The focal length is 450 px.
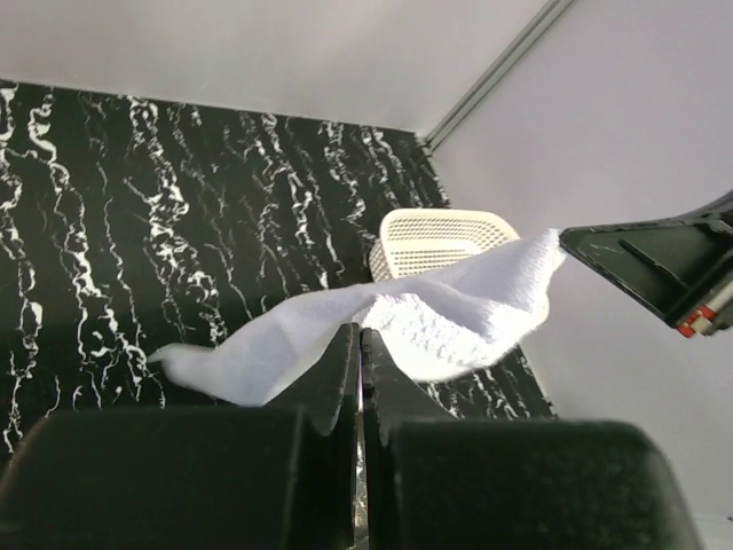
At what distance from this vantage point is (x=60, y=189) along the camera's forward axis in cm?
55.5

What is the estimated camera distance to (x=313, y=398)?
83mm

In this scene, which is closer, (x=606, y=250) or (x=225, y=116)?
(x=606, y=250)

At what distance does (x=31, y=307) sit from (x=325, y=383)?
53.0cm

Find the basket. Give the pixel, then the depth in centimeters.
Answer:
[441, 235], 87.4 centimeters

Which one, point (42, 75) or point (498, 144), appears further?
point (498, 144)

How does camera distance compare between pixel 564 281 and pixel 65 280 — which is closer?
pixel 65 280

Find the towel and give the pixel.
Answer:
[304, 329]

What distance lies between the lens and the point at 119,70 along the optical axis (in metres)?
0.634

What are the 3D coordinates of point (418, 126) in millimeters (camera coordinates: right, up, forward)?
(117, 353, 1031)

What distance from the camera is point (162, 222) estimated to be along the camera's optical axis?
607mm

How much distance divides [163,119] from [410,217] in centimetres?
42.3

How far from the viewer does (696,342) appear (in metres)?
0.704

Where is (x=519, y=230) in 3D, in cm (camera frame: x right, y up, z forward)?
(31.6, 10.1, 93.0)

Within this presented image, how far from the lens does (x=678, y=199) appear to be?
2.307 feet

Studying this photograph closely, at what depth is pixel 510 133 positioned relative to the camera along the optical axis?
0.925m

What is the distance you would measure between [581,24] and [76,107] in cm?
83.5

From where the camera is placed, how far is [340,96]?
850mm

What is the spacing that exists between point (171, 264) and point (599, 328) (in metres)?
0.735
